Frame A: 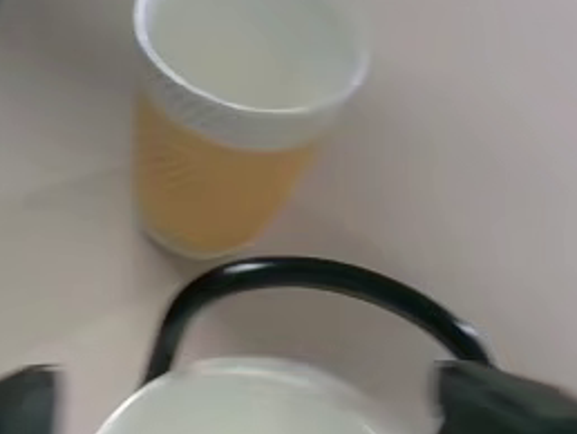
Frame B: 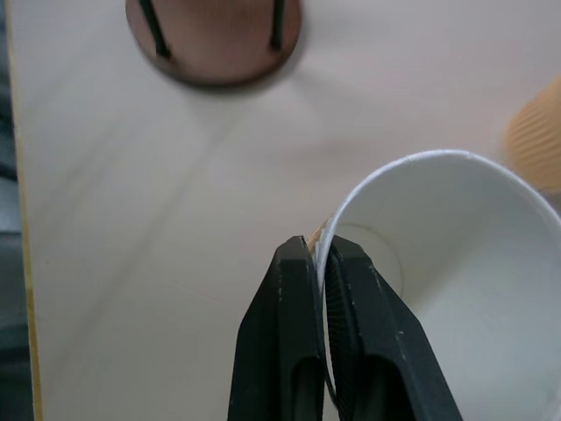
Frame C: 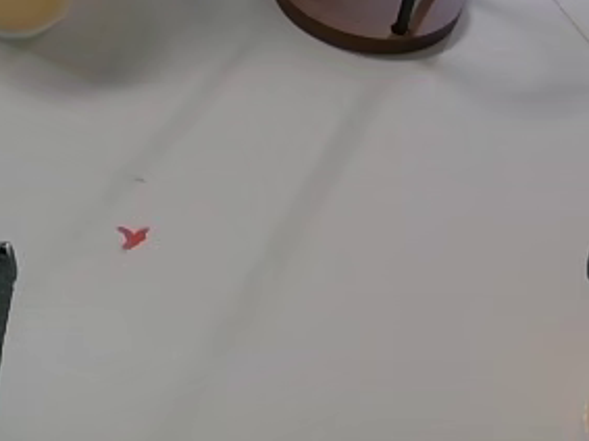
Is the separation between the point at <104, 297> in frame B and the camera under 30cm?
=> Yes
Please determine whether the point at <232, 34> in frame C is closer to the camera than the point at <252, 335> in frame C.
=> No
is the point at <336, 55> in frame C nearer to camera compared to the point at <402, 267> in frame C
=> No
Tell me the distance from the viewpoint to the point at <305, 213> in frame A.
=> 34.9cm
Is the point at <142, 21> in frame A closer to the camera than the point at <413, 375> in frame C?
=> Yes
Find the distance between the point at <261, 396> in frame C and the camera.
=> 29.6cm
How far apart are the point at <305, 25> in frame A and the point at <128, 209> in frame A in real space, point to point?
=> 9.2cm
